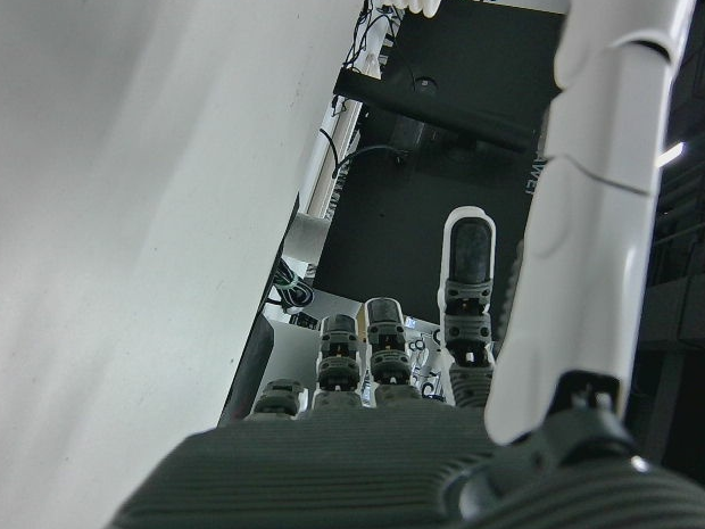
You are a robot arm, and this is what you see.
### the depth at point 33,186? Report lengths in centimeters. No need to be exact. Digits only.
20

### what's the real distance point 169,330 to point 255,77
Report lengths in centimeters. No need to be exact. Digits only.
19

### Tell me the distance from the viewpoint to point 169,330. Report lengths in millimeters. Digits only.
366

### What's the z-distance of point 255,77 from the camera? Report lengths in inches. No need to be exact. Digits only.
15

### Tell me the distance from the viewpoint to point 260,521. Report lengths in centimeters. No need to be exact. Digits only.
8

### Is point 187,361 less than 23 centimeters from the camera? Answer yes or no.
no

